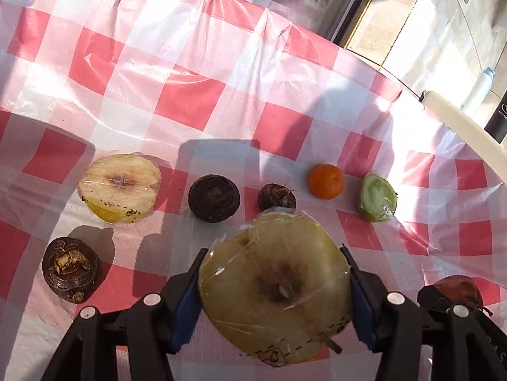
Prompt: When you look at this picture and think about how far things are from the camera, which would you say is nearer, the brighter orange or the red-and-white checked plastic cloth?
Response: It looks like the red-and-white checked plastic cloth is nearer.

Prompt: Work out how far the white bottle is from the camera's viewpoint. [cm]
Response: 43.8 cm.

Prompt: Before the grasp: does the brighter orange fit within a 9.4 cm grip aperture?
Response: yes

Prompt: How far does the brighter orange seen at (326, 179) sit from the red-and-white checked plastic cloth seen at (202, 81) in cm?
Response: My estimate is 17.0 cm.

